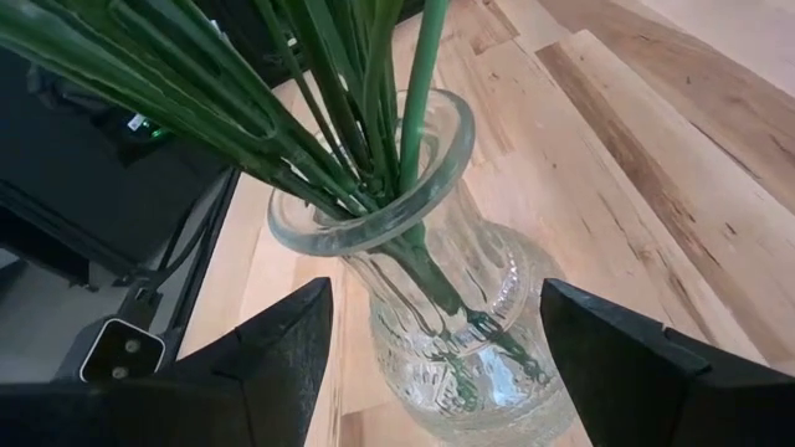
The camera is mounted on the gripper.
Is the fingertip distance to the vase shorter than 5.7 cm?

no

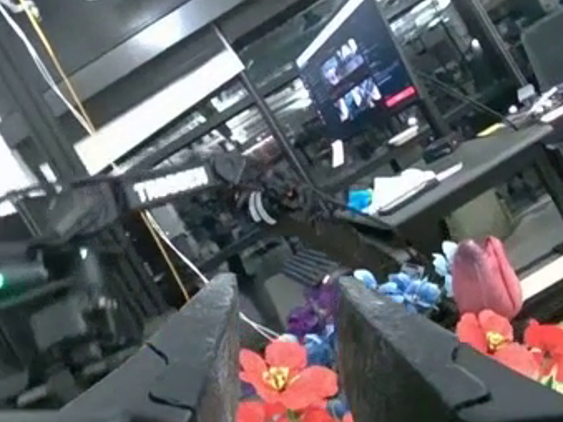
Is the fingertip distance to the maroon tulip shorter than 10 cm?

no

